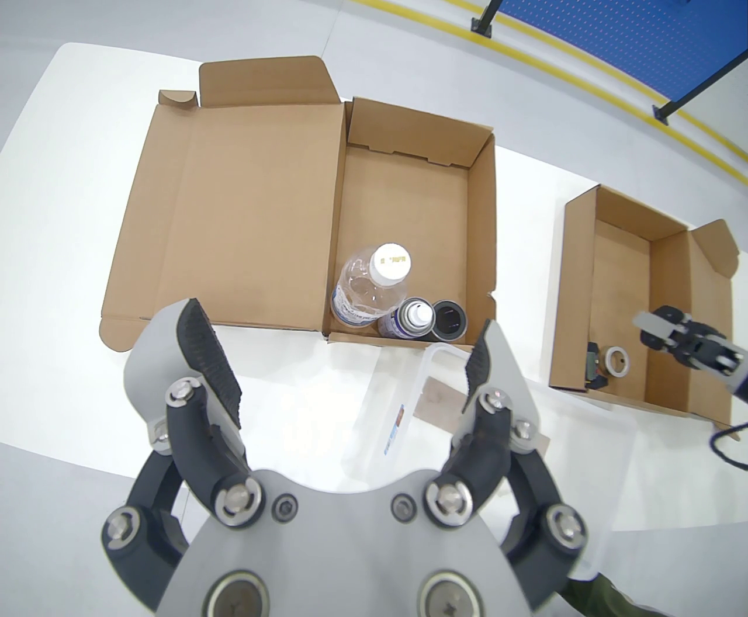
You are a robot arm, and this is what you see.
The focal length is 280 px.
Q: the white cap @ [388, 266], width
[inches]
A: 1.2 inches.
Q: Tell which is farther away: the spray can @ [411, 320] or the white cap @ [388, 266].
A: The spray can.
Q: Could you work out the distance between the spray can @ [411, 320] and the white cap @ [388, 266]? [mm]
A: 100 millimeters.
